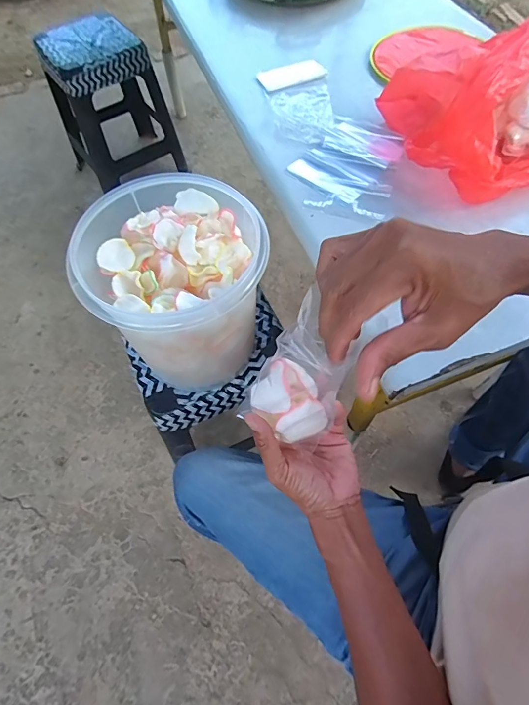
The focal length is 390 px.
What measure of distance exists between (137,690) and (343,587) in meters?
0.778

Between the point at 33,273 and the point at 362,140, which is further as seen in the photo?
the point at 33,273

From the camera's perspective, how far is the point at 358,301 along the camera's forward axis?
23.7cm

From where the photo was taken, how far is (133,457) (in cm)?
107.4

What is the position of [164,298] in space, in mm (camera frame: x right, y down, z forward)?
(-134, -73, 516)

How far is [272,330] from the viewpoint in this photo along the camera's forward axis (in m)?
0.721

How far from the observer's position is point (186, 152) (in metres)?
1.621

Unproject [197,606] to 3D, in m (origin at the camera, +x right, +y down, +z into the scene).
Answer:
(-0.155, 0.588, 0.912)

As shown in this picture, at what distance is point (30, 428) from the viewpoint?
1.103 meters

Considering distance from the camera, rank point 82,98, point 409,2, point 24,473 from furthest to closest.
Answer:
point 82,98
point 24,473
point 409,2

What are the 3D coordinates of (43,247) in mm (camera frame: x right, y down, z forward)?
(-826, -396, 1447)

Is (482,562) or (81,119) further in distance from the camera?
(81,119)

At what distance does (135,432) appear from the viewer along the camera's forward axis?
1107 millimetres

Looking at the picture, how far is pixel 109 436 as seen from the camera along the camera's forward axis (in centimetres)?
109.7

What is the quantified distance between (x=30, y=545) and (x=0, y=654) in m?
0.214

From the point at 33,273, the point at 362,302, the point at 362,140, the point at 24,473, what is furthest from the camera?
the point at 33,273

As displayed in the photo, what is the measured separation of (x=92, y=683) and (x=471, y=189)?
118.8cm

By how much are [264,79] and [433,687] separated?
0.903 meters

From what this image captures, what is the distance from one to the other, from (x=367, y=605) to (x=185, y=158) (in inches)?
66.35

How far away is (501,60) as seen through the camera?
18.68 inches

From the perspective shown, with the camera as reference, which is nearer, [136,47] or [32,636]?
[32,636]

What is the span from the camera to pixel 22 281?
1391 mm

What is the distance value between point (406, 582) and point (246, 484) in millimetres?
216
